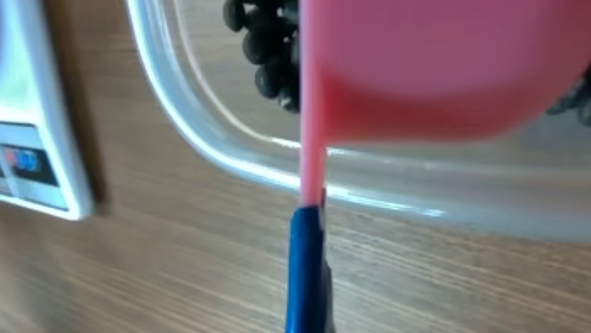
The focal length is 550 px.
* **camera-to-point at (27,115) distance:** 313 millimetres.
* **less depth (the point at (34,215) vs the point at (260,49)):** The point at (260,49).
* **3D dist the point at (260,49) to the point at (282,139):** 25 millimetres.
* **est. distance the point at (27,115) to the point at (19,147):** 32 millimetres.
